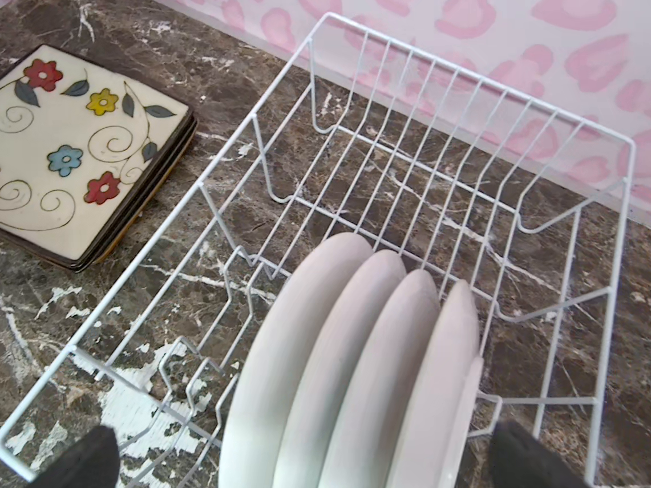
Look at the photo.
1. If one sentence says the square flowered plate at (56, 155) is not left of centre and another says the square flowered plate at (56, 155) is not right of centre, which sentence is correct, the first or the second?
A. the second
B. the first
A
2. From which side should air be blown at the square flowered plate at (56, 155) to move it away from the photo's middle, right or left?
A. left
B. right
B
